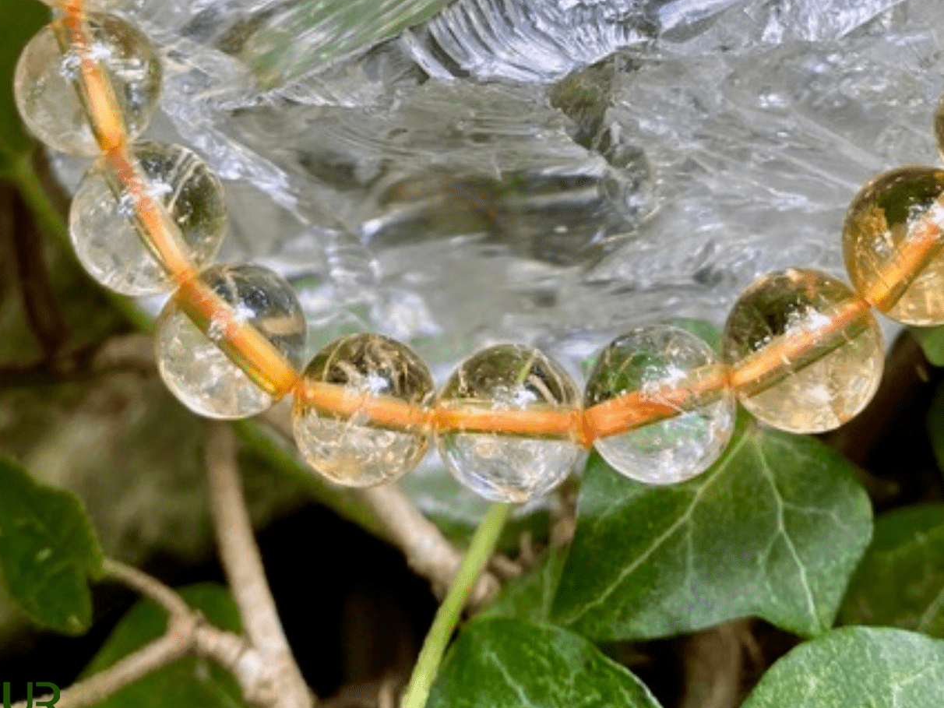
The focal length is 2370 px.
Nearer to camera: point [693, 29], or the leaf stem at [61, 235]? Point [693, 29].
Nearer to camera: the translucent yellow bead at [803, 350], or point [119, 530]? The translucent yellow bead at [803, 350].
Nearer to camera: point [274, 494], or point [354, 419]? Point [354, 419].
